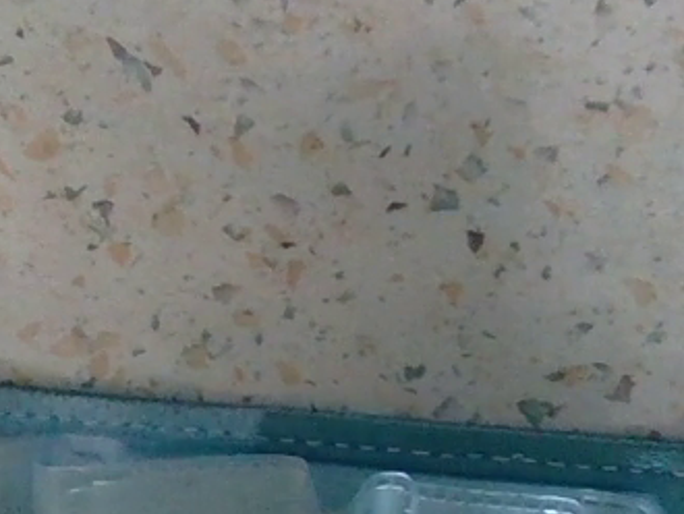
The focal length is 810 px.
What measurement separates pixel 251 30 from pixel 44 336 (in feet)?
0.14

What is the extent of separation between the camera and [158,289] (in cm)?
9.3

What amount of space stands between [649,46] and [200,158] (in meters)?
0.05

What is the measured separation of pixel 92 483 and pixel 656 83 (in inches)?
3.06

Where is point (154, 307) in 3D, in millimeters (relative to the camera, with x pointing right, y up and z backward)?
(-22, -6, -94)

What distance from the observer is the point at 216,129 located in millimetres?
90

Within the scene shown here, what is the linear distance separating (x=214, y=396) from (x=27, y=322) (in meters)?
0.02

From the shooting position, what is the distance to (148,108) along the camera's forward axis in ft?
0.30

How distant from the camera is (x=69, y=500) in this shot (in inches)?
3.71

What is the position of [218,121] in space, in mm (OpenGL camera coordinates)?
(-14, 15, -90)

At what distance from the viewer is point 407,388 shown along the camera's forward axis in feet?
0.31

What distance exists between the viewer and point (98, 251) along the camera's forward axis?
93mm

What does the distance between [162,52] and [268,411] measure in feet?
0.14

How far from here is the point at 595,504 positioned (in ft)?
0.30

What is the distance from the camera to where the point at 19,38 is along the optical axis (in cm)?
9.0

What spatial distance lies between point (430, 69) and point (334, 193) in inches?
0.66

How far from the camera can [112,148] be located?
9.1 centimetres

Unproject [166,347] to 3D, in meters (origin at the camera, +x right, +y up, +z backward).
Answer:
(-0.021, -0.011, -0.094)
